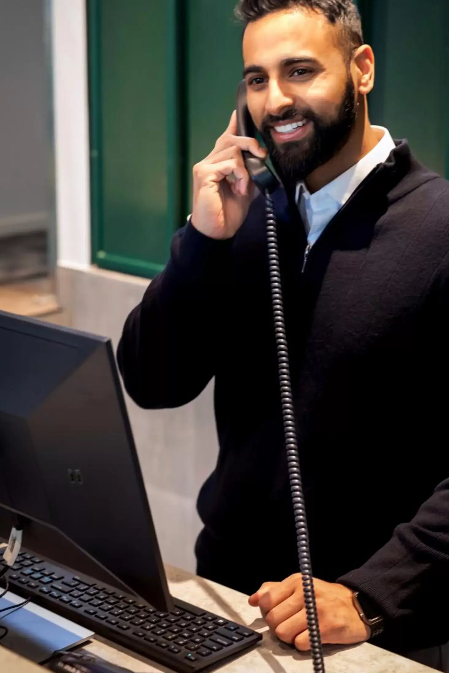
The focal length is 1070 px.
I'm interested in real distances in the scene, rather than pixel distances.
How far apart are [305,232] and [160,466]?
1.72m

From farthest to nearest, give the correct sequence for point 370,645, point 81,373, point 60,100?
point 60,100
point 370,645
point 81,373

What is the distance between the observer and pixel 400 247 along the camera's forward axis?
1695 millimetres

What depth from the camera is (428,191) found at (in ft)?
5.68

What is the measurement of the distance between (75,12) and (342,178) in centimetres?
195

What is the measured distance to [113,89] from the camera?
3380 millimetres

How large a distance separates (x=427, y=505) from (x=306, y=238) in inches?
19.5

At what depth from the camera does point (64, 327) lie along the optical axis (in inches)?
47.8

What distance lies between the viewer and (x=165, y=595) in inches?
50.7

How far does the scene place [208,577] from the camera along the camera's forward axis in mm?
1906

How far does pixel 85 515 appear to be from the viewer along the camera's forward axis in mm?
1316

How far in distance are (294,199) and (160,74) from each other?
1542 mm

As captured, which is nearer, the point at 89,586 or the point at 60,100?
the point at 89,586

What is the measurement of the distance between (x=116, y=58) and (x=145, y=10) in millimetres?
194

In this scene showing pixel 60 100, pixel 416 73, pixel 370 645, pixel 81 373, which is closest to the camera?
pixel 81 373

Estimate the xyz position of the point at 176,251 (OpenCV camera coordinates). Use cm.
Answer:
(-8, -15, 185)

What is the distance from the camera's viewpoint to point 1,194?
7033 mm

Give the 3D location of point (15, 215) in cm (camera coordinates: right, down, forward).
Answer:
(-140, -81, 717)

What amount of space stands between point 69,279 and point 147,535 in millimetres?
2380

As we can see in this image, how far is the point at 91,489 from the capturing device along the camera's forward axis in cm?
129

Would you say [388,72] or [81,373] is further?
[388,72]

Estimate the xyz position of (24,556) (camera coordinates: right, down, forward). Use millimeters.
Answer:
(-310, 341, 1684)

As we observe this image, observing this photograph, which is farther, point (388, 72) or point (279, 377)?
point (388, 72)
